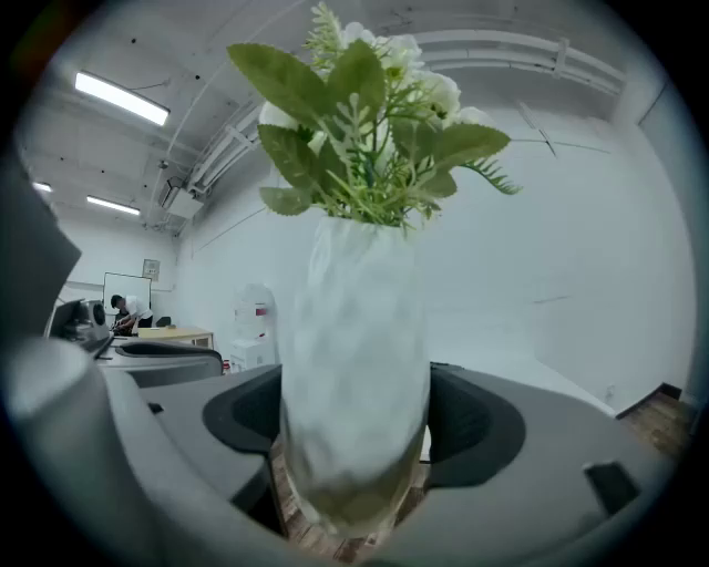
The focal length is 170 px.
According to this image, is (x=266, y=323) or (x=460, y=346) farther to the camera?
(x=266, y=323)

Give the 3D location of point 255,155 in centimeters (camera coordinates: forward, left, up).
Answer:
(206.7, 160.2, 201.5)

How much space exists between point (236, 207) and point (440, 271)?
2.805 meters

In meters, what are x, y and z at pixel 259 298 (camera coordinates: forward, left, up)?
(1.420, 0.884, -0.160)

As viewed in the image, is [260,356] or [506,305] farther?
[260,356]

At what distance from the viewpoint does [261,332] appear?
1405 millimetres

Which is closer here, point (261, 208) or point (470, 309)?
point (470, 309)

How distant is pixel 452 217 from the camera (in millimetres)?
946

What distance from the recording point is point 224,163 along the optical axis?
1588mm

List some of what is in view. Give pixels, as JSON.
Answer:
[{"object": "white vase", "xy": [356, 364]}]

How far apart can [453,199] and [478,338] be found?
2.897 feet

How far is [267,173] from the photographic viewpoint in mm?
1841

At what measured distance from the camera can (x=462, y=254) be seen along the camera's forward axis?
909 millimetres

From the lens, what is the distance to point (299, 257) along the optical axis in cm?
142.1

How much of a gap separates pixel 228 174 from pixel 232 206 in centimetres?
102.2

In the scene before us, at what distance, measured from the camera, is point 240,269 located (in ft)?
6.001

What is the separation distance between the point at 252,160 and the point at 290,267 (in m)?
2.228

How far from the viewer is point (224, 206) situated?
2.343 metres
